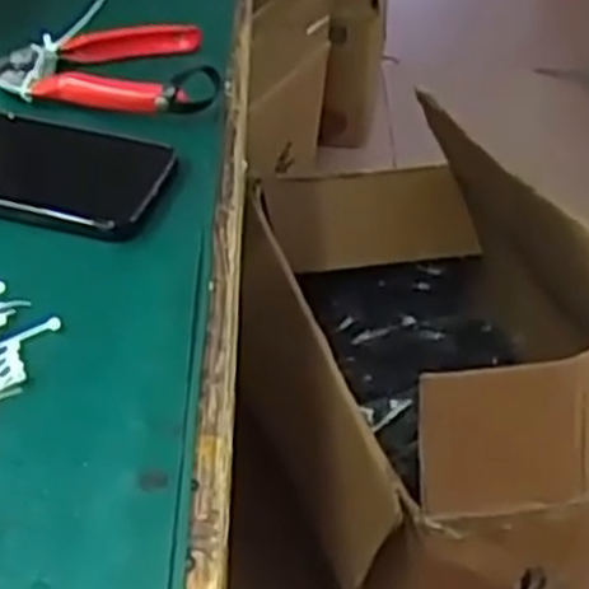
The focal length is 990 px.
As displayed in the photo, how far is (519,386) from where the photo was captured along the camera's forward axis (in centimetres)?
88.6

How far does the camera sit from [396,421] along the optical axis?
1.198m

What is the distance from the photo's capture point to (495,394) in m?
0.885

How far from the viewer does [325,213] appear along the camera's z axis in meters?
1.339

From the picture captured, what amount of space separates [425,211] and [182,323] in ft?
3.287

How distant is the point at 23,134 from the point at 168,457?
0.232 meters

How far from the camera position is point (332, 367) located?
1.080 metres

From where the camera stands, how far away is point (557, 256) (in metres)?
1.182

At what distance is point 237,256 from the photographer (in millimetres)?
461

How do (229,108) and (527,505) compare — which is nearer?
(229,108)

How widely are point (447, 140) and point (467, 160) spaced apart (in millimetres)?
38

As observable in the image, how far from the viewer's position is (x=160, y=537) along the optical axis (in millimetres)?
339

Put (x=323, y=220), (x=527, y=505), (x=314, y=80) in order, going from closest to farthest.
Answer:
(x=527, y=505) < (x=323, y=220) < (x=314, y=80)

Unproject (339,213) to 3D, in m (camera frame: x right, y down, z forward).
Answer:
(0.060, -0.110, 1.345)

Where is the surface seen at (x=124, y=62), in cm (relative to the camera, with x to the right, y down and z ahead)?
(-10.4, -14.2, 60.2)

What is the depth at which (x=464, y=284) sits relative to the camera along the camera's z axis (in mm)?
1422

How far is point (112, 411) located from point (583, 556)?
738 mm

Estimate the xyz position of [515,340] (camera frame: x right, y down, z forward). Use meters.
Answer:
(0.298, 0.061, 1.354)

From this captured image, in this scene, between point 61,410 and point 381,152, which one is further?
point 381,152

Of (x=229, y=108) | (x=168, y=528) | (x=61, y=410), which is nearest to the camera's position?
(x=168, y=528)

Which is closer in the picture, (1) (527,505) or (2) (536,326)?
(1) (527,505)

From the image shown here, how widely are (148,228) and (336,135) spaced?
1.495m

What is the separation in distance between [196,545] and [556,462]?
646 millimetres
